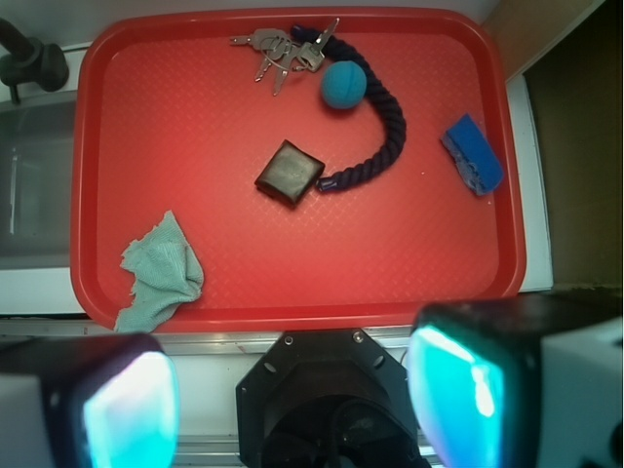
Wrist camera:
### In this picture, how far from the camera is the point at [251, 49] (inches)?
The point at [251, 49] sits about 12.3 inches away.

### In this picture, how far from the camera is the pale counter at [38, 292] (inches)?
The pale counter at [38, 292] sits about 11.7 inches away.

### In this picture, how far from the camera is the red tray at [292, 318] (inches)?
The red tray at [292, 318] sits about 10.9 inches away.

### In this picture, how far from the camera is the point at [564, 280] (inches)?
The point at [564, 280] sits about 11.7 inches away.

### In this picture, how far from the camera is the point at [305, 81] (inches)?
The point at [305, 81] sits about 12.2 inches away.

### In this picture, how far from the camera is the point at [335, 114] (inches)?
The point at [335, 114] sits about 12.1 inches away.

